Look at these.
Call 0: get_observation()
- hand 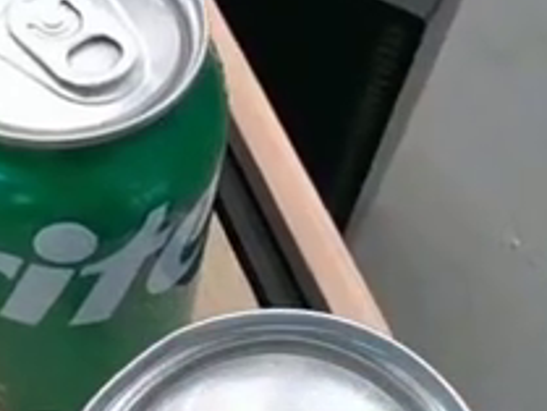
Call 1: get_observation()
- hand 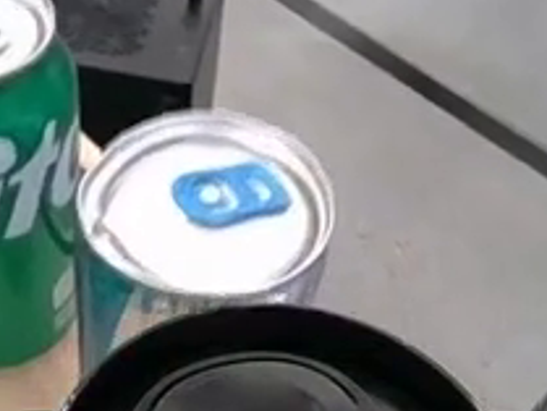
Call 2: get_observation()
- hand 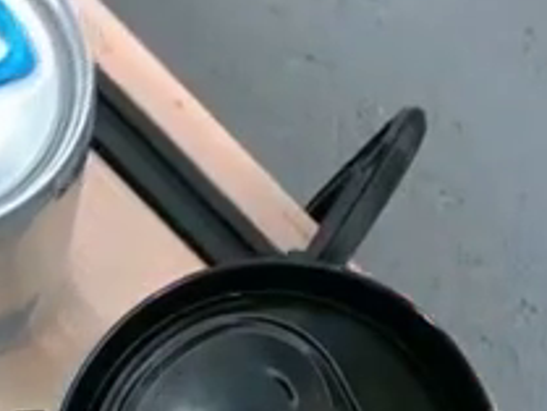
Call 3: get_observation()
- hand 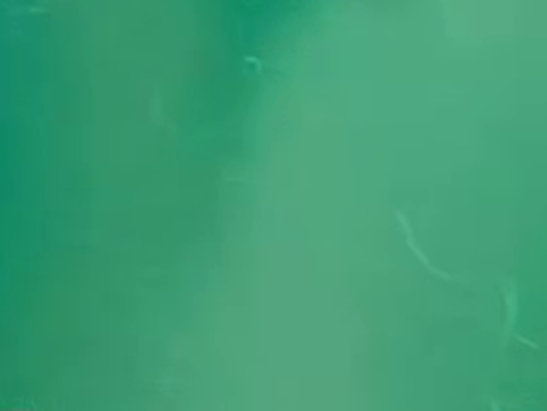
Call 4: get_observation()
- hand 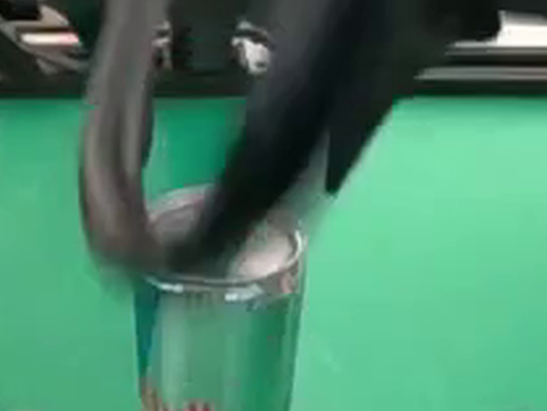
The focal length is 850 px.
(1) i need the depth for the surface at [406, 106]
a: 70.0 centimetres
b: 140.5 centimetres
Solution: a: 70.0 centimetres
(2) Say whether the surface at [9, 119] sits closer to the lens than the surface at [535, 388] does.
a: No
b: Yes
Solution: a: No
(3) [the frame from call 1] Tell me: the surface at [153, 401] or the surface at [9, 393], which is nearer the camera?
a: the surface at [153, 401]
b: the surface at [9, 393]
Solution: a: the surface at [153, 401]
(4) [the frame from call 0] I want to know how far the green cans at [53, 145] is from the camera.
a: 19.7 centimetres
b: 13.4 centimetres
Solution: b: 13.4 centimetres
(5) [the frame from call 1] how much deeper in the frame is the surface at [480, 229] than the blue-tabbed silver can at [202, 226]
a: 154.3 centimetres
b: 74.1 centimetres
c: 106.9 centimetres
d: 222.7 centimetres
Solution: a: 154.3 centimetres
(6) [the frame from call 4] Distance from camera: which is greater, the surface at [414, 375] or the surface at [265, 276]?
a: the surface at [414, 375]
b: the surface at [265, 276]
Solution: a: the surface at [414, 375]
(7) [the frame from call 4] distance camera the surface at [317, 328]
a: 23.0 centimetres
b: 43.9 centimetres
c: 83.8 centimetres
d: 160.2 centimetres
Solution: b: 43.9 centimetres
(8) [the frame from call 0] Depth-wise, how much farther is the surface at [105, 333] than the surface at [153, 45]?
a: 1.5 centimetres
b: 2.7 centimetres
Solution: b: 2.7 centimetres
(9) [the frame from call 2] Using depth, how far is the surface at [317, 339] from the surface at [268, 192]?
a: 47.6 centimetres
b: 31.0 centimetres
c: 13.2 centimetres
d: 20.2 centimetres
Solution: d: 20.2 centimetres
